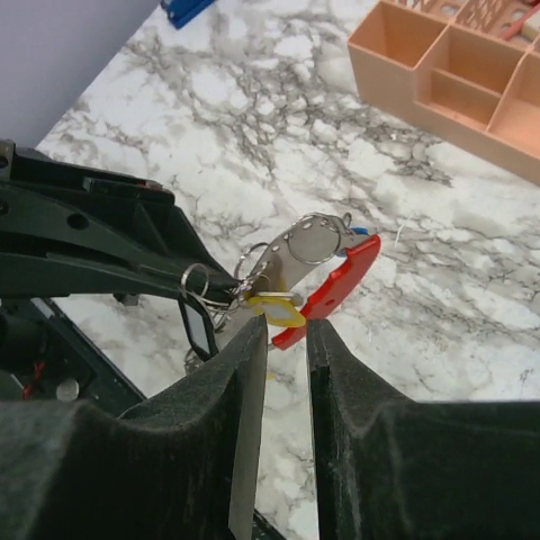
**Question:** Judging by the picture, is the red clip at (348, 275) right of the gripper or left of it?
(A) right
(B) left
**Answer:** A

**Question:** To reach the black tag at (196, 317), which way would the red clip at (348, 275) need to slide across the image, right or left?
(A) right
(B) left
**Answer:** B

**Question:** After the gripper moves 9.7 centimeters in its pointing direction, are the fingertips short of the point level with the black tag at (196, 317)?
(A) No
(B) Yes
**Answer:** A

